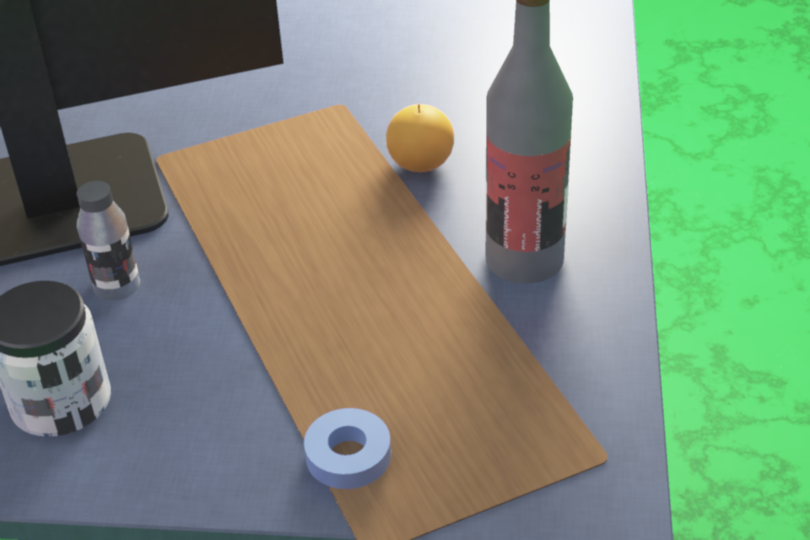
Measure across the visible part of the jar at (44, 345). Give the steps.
Actual span ≈ 13.1 cm
Endpoints: (27, 283), (68, 433)
Span in the image = √((68 - 27)² + (433 - 283)²) = 156 px
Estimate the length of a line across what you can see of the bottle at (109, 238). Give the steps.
Actual span ≈ 4.4 cm
Endpoints: (81, 246), (129, 234)
Span in the image = √((129 - 81)² + (246 - 234)²) = 49 px
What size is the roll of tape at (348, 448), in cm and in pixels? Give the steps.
Actual span ≈ 6.9 cm
Endpoints: (306, 454), (389, 443)
Span in the image = √((389 - 306)² + (454 - 443)²) = 84 px
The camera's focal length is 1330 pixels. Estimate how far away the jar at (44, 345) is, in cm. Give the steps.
Depth = focal length · actual span / span in the image = 1330 · 13.1 / 156 = 111.7 cm
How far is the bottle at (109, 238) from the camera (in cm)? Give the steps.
Depth = focal length · actual span / span in the image = 1330 · 4.4 / 49 = 119.4 cm
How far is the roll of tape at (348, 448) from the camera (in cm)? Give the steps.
Depth = focal length · actual span / span in the image = 1330 · 6.9 / 84 = 109.2 cm
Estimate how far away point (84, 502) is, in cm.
107.5
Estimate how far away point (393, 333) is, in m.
1.204
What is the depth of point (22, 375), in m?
1.072
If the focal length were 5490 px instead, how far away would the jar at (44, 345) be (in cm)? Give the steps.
Depth = focal length · actual span / span in the image = 5490 · 13.1 / 156 = 461.0 cm
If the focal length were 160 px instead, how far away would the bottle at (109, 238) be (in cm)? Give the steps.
Depth = focal length · actual span / span in the image = 160 · 4.4 / 49 = 14.4 cm
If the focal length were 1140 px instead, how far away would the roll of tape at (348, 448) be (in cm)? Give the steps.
Depth = focal length · actual span / span in the image = 1140 · 6.9 / 84 = 93.6 cm
